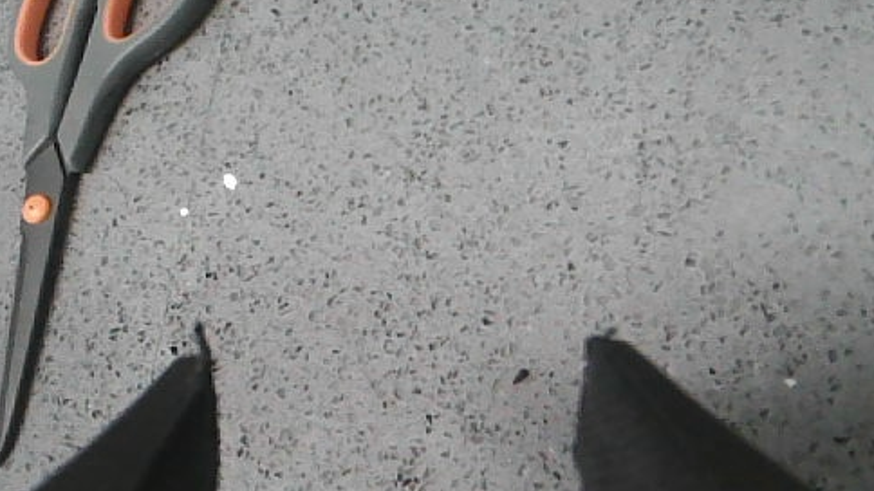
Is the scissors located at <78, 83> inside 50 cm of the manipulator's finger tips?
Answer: yep
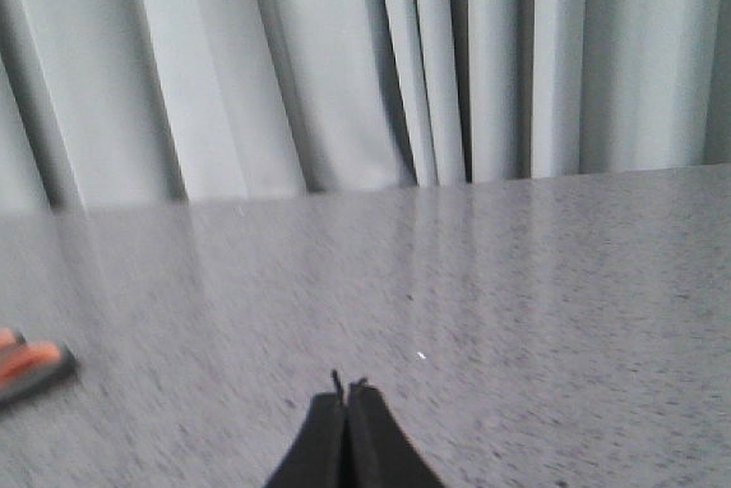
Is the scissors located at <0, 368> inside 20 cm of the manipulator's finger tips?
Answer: nope
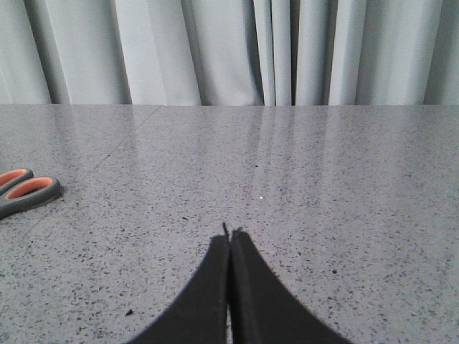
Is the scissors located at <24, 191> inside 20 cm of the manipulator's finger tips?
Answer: nope
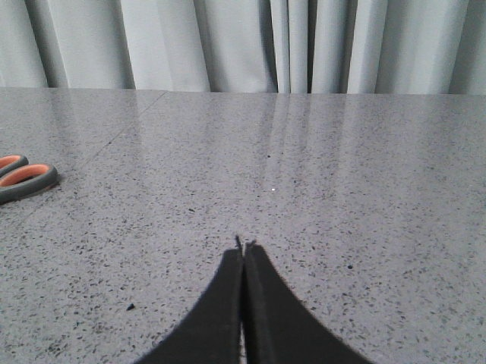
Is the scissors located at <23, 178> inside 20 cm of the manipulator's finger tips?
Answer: nope
